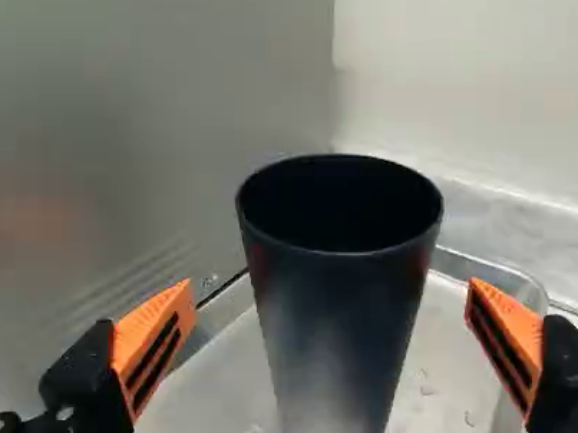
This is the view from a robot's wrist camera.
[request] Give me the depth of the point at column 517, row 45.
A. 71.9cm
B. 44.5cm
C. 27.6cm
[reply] C
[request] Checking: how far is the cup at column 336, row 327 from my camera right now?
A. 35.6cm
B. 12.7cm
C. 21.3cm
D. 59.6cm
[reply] B
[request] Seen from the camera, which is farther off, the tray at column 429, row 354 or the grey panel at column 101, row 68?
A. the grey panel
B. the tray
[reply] B
